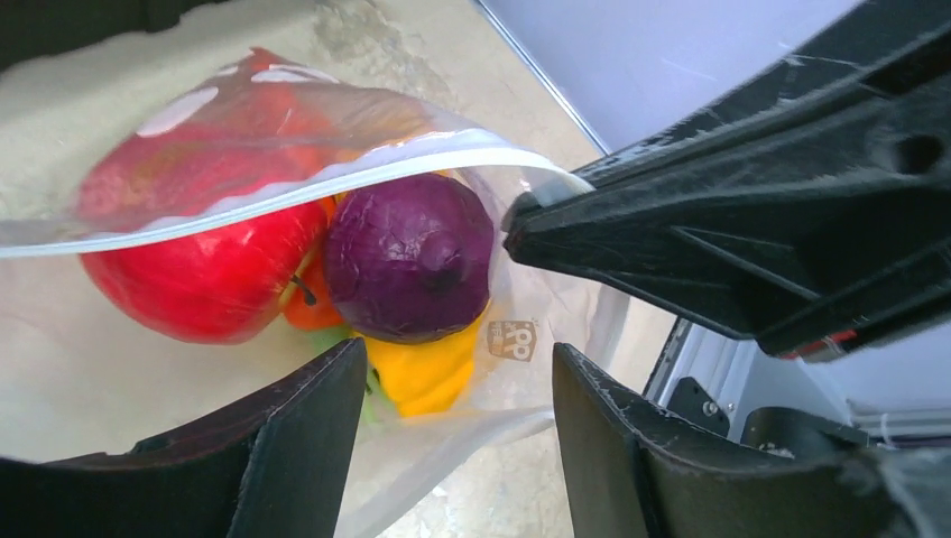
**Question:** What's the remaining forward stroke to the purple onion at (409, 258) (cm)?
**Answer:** 4.0

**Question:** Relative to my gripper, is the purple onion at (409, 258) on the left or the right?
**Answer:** left

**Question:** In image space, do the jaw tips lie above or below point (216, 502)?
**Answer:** above

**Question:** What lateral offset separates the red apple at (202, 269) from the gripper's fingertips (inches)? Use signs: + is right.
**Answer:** -3.1

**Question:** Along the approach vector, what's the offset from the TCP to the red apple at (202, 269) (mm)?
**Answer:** 18

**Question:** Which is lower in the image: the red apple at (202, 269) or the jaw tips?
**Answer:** the jaw tips

